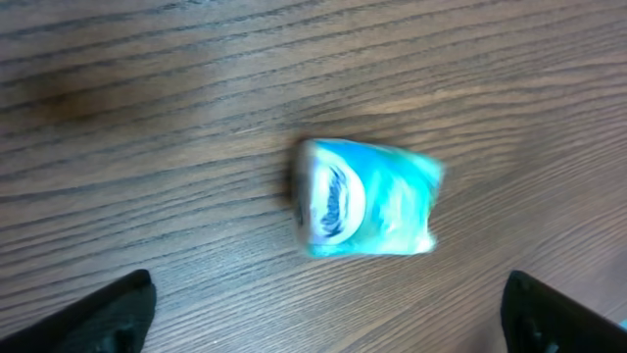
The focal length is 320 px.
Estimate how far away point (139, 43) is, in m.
0.118
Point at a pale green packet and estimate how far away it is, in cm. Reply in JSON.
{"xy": [366, 187], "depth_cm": 15.1}
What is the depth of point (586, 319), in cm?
6.3
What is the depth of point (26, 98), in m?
0.110
